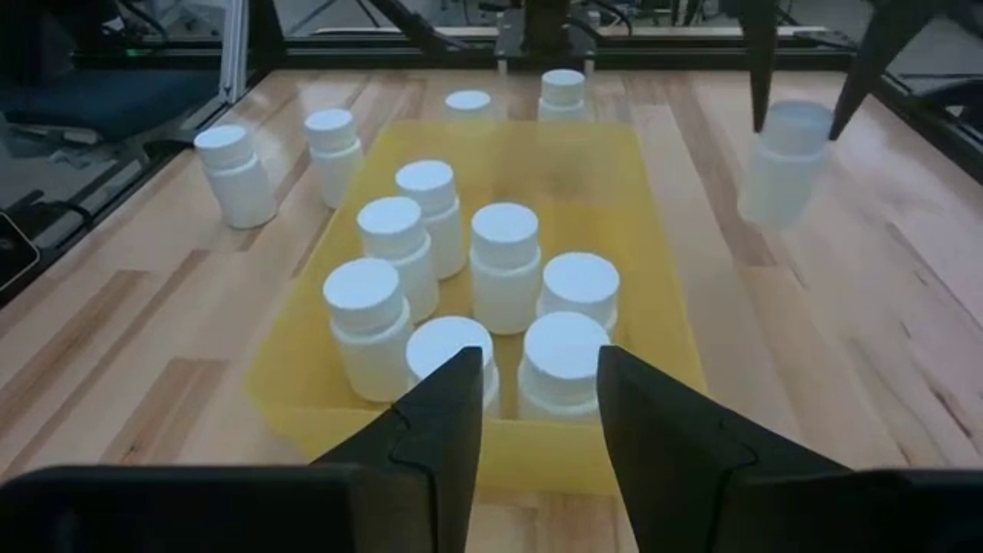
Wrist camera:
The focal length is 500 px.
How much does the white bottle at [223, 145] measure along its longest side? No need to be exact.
It's about 0.07 meters long.
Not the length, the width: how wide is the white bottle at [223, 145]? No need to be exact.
0.04 meters, roughly.
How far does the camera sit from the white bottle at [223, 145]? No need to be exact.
Approximately 0.35 meters.
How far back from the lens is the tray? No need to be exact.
It's about 0.39 meters away.
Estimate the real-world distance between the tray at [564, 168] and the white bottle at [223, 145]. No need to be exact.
Close to 0.25 meters.
